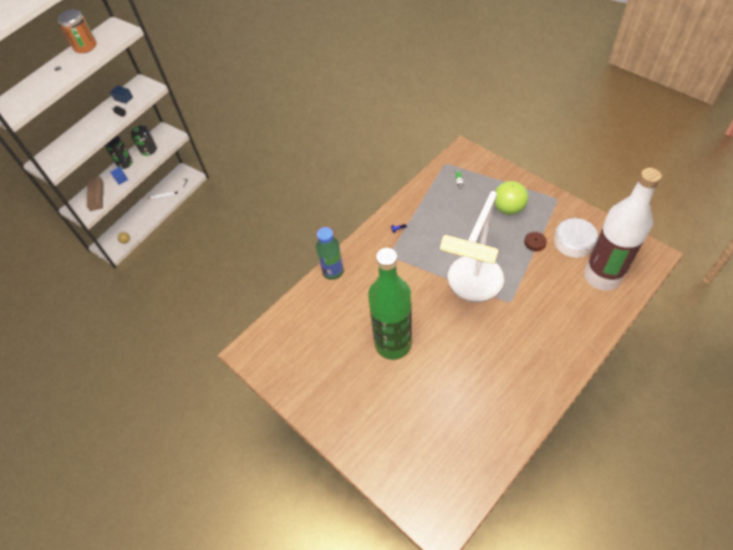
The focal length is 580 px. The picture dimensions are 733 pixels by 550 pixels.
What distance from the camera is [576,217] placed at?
1303 mm

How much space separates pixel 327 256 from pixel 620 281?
0.592 metres

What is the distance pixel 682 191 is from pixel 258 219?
167.9 centimetres

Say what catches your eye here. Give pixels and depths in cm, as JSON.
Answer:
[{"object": "can", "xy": [575, 238], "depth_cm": 122.9}, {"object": "bottle", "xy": [390, 309], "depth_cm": 98.4}]

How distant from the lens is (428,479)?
3.329 ft

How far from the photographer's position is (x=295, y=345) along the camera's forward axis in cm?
117.7

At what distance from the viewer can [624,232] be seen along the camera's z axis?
3.421ft

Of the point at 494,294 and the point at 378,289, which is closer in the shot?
the point at 378,289

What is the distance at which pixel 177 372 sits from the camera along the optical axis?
2.008 meters

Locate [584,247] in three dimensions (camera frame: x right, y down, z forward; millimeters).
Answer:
(452, -58, 1215)

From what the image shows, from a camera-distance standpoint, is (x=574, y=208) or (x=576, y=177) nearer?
(x=574, y=208)

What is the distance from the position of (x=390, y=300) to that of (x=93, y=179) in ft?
5.385

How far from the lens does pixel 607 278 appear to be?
1.159m

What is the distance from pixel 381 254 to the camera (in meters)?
0.916

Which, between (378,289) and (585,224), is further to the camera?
(585,224)

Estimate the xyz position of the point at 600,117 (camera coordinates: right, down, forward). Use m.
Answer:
(1.017, -0.685, 2.538)

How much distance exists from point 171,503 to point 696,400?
5.414ft

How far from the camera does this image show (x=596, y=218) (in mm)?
1297
